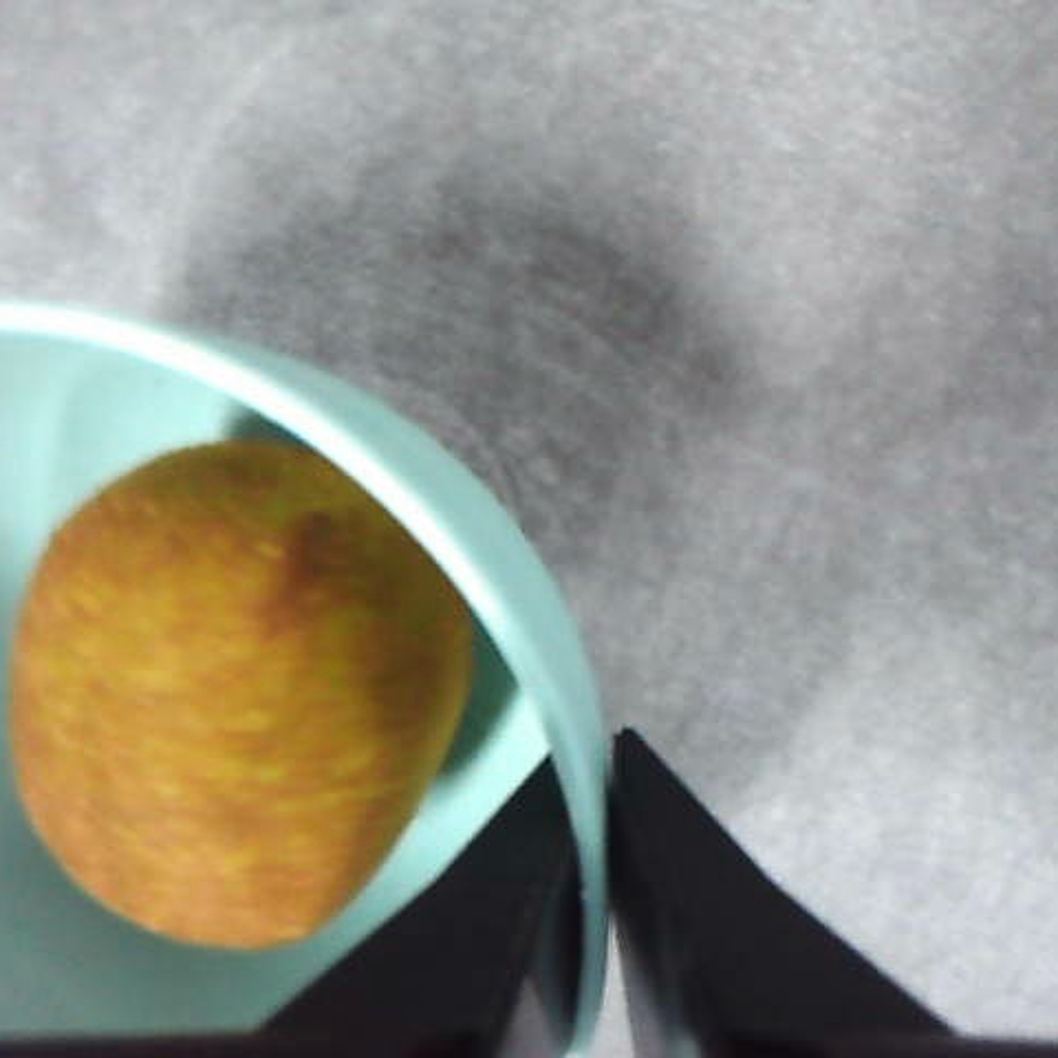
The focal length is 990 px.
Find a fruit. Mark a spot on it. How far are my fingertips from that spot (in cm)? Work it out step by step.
Where the fingertips would meet: at (602, 764), depth ~ 12.3 cm
Fruit: at (241, 666), depth ~ 11.0 cm
Ahead = object depth - fingertip depth = 11.0 - 12.3 = -1.3 cm
Right of the fingertips ~ -4.0 cm
Down from the fingertips ~ -1.4 cm
Straight-line distance = sqrt(ahead**2 + right**2 + down**2) = sqrt((-1.3)**2 + (-4.0)**2 + (-1.4)**2) = 4.4 cm
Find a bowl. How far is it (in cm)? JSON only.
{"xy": [16, 408], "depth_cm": 12.4}
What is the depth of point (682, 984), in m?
0.078
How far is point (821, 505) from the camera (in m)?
0.138
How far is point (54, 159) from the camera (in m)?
0.155
